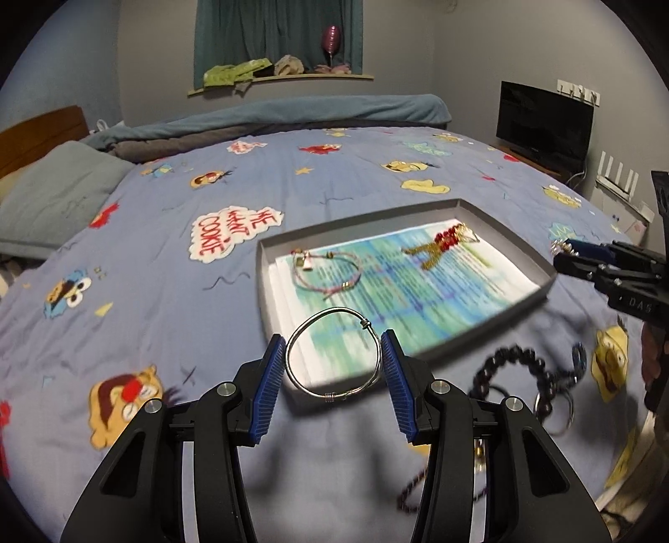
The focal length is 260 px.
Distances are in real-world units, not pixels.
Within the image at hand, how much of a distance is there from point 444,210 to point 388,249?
0.119m

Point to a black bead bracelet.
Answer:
(519, 368)

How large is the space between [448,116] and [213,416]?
147.3 cm

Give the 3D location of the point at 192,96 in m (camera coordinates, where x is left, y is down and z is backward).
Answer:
(1.175, -1.487, -1.503)

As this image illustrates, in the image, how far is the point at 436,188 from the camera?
461 mm

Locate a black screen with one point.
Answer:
(544, 121)

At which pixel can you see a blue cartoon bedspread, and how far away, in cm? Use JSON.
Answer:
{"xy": [146, 259], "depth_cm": 30.9}

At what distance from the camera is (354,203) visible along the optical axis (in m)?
0.412

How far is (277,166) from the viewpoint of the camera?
0.598 meters

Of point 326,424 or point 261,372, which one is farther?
point 326,424

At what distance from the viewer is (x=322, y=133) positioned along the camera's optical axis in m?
0.921

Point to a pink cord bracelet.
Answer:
(326, 276)

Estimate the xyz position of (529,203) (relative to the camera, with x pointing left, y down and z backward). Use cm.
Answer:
(-42.5, -15.9, -42.6)

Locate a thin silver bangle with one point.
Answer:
[302,341]

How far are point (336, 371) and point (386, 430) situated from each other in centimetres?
6.2

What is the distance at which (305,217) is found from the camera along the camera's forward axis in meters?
0.382

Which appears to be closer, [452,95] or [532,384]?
[532,384]

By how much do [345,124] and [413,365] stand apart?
3.879 feet

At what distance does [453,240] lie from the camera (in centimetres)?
31.4

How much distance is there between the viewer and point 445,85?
1.732 meters

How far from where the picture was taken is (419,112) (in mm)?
1045

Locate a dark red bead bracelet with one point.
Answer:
(412, 495)

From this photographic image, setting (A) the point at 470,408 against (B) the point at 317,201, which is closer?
(A) the point at 470,408
